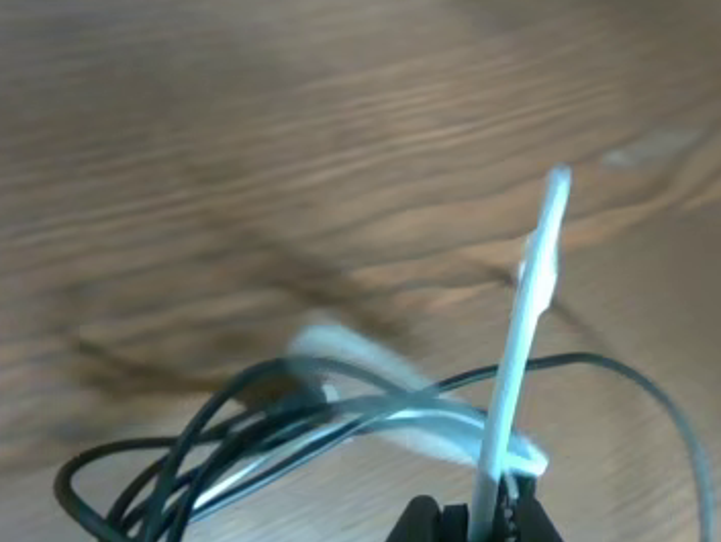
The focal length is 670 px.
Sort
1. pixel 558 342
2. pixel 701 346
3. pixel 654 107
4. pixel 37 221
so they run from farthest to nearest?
pixel 654 107
pixel 701 346
pixel 558 342
pixel 37 221

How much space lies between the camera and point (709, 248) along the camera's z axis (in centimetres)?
38.9

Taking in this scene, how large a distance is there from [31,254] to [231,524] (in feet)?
0.45

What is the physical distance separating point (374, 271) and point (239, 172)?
77 millimetres

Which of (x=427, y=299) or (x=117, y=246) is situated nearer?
(x=117, y=246)

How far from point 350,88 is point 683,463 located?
27.7 centimetres

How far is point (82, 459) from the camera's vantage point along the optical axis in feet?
0.93

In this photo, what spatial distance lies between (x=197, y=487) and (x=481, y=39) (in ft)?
0.90

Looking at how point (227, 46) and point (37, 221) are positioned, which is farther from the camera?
point (227, 46)

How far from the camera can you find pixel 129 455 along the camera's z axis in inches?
11.29

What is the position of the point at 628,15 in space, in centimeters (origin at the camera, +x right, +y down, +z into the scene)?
(17.1, -16.5, 41.0)

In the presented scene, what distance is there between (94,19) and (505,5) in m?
0.21

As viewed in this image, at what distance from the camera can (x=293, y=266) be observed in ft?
1.05

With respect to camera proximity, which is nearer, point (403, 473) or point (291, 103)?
point (403, 473)

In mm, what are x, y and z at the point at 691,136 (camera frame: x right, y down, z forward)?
(213, -88, 403)

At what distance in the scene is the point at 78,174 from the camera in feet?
1.00

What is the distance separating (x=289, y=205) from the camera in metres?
0.33

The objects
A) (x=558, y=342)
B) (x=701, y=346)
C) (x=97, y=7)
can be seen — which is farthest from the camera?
(x=701, y=346)

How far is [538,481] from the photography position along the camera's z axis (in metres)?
0.33

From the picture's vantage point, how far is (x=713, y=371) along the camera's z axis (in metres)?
0.37

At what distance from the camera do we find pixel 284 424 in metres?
0.30

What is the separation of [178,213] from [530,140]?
190mm

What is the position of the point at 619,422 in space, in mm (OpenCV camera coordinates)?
(144, 84, 348)
